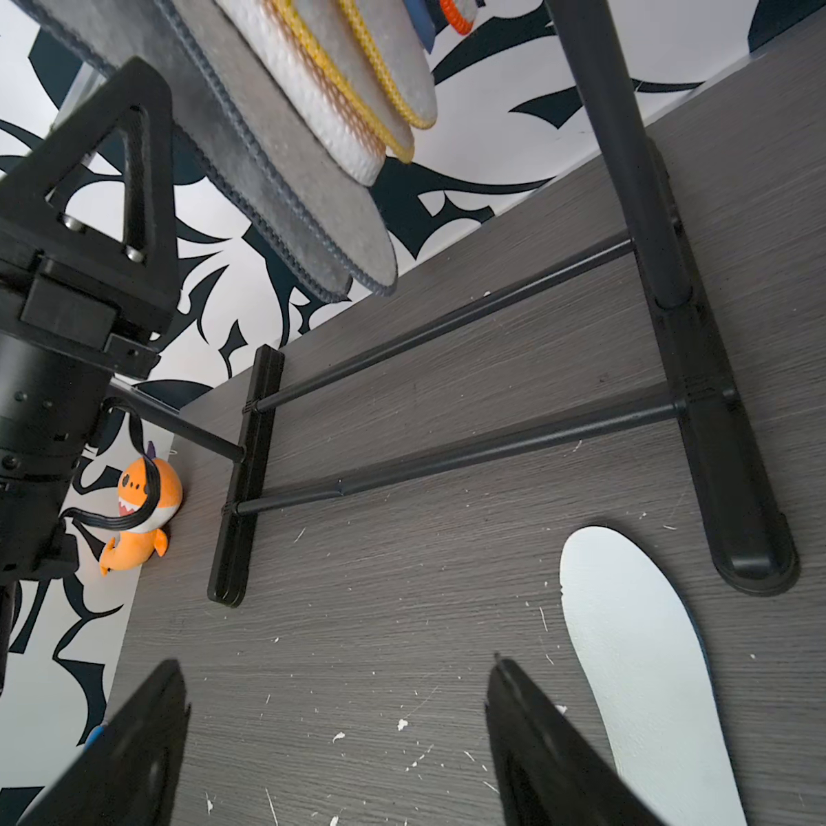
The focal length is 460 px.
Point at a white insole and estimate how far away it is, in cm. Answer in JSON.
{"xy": [627, 617], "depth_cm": 31.4}
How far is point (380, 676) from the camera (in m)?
0.436
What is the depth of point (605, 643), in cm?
31.8
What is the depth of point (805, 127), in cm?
36.8
